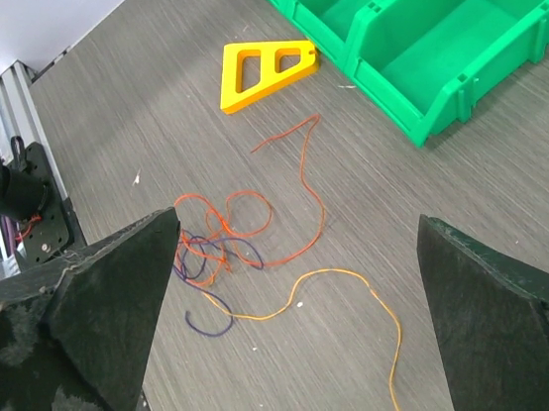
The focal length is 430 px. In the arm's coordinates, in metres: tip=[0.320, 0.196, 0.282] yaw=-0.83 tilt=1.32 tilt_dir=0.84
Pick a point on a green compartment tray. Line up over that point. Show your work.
Green compartment tray: at (428, 10)
Where the gripper would land: (402, 312)
Error right in the image ≈ 0.059 m
Error up in the image ≈ 0.293 m
Image right, in the arm's axes = (cos(yaw), sin(yaw)) = (cos(-0.83), sin(-0.83)) = (0.675, -0.738)
Image up, in the arm's axes = (-sin(yaw), cos(yaw)) = (0.738, 0.675)
Move = error right × image right + error up × image up = 0.059 × (0.675, -0.738) + 0.293 × (0.738, 0.675) = (0.256, 0.154) m
Target = tip + move = (0.320, 0.196) + (0.256, 0.154) = (0.576, 0.350) m
Distance to move = √(0.256² + 0.154²) = 0.299 m
Already lined up (within 0.02 m)? 0.299 ≥ 0.02, so no
